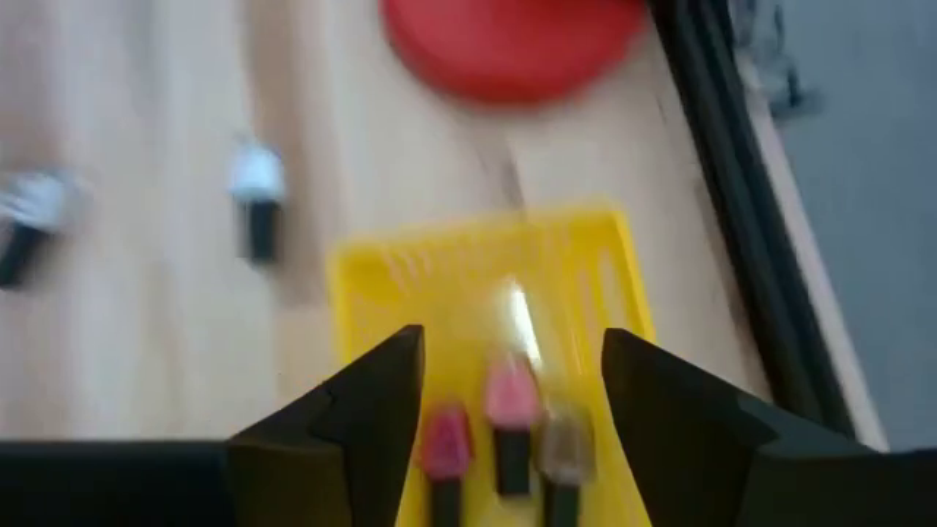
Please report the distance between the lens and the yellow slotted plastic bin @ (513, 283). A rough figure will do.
23 cm.
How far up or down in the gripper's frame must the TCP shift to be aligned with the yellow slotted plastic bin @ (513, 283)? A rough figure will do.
Down: 3 cm.
